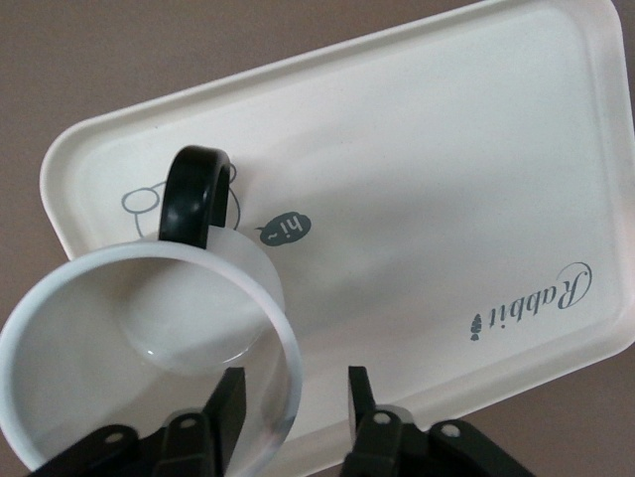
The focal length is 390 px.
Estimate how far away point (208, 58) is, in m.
0.19
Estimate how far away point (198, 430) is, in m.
0.11
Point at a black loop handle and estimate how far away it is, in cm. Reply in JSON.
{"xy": [196, 186], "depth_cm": 13.1}
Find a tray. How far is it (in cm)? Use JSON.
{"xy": [433, 183], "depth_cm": 21.6}
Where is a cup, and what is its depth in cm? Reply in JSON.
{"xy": [126, 337], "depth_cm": 19.8}
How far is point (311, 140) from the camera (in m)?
0.20
